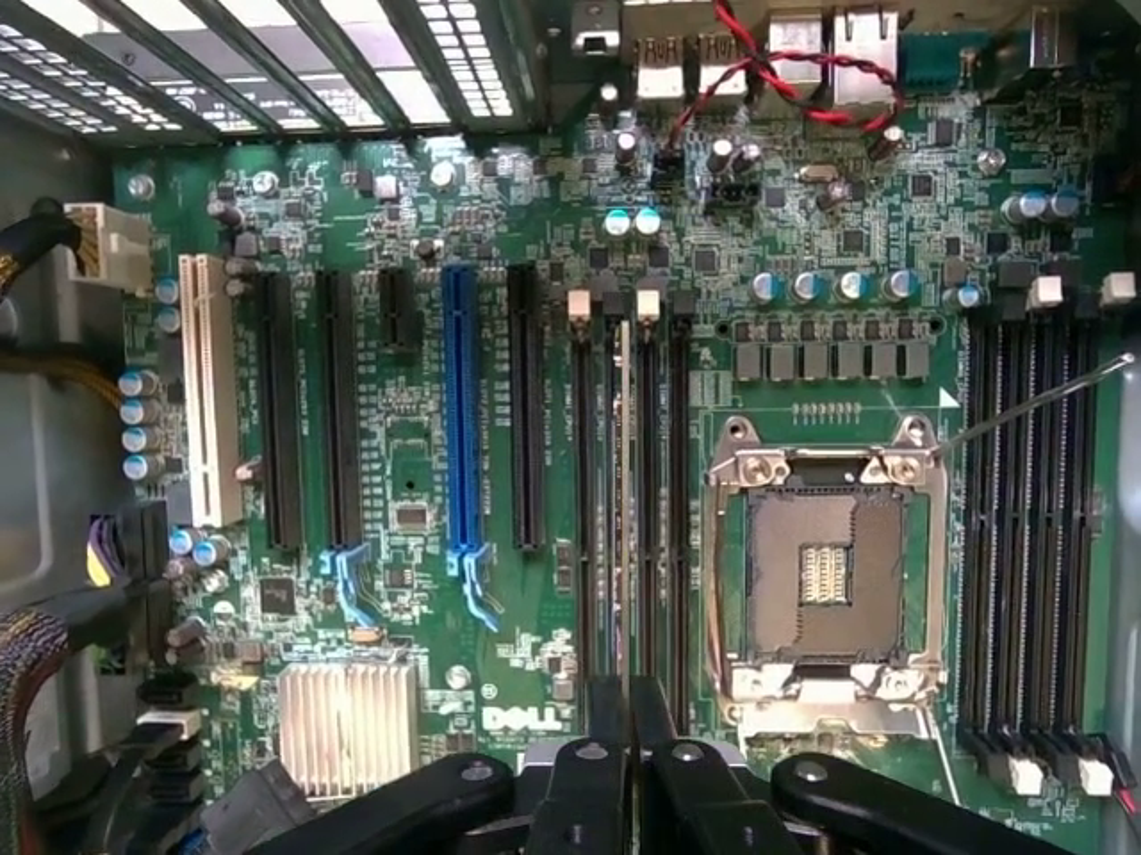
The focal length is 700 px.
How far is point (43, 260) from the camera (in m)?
0.211
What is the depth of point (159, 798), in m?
0.238
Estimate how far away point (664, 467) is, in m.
0.227
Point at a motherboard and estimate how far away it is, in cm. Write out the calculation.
Location: (501, 423)
Edges: (167, 504), (1113, 469)
Size in the image = sqrt((1113 - 167)**2 + (504 - 469)**2) = 947 px
Actual size ~ 30.9 cm
Distance from the camera = focal length * actual size / size in the image = 700 * 30.9 / 947 = 22.8 cm
